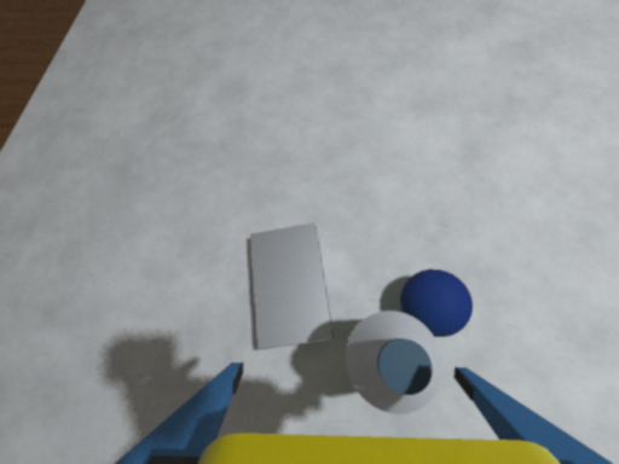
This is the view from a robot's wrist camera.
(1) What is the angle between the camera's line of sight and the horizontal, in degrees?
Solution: 69
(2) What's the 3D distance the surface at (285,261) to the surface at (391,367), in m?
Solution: 0.188
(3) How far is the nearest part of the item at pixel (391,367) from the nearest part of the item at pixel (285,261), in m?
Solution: 0.014
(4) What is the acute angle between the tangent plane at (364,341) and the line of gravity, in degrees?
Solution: 35
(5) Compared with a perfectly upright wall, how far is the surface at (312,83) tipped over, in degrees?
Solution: 90
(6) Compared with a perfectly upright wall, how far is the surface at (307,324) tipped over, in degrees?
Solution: 90
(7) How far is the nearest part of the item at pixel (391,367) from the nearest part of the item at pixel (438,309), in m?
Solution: 0.006
